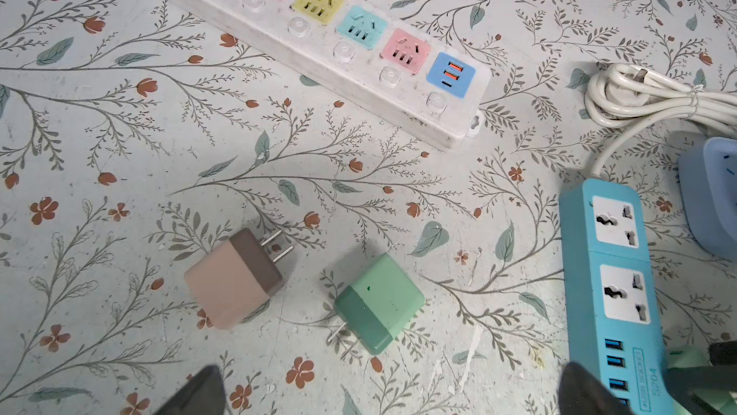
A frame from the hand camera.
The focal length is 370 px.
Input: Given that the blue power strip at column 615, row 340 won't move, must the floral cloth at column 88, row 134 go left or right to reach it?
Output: right
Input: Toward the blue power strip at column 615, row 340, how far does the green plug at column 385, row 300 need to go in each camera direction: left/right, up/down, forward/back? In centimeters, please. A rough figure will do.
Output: 15 to the right, 3 down, 1 forward
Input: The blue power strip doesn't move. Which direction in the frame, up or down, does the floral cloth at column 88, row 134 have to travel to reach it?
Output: down
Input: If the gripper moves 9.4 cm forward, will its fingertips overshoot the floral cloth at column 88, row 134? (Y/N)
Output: N
